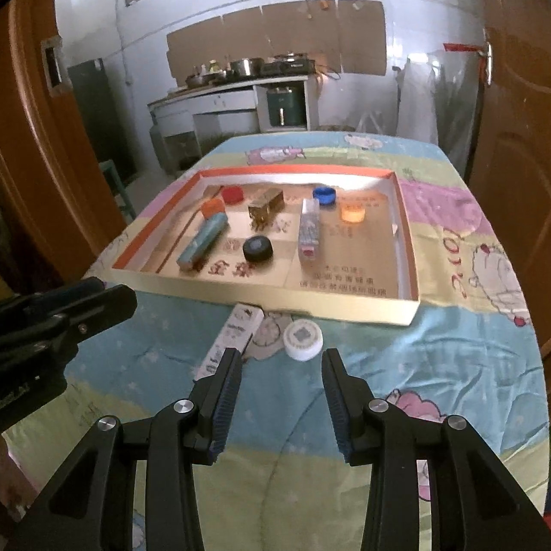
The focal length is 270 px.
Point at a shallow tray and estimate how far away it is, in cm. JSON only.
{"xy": [271, 300], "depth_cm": 21.1}
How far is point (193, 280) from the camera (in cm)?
21.8
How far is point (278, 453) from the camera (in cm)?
14.7
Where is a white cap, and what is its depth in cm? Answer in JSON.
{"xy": [304, 339], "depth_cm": 19.0}
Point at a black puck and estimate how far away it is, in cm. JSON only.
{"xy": [257, 248], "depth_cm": 26.0}
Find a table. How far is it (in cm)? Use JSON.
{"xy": [439, 379], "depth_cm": 16.4}
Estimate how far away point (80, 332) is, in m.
0.09
